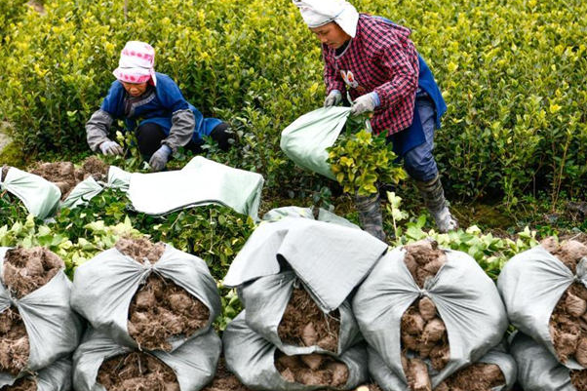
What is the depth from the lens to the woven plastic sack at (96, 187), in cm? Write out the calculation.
Edges: (59, 204), (130, 182)
True size across the line of sight: about 38.2 cm
Size in the image = sqrt((130 - 59)^2 + (204 - 182)^2) = 74 px
Focal length: about 870 px
Distance from the camera = focal length * true size / size in the image = 870 * 38.2 / 74 = 449.1 cm
